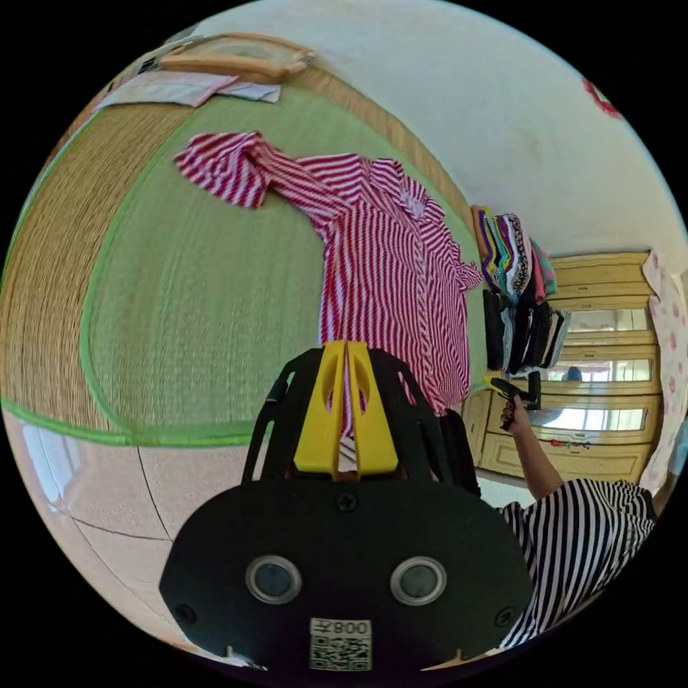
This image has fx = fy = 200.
* **distance from camera to the surface at column 399, row 305 (cm):** 36.8
* **farther one between the surface at column 407, row 217 and the surface at column 481, row 248:** surface at column 481, row 248
* **lens-to-surface at column 461, row 297 distance (cm):** 57.7
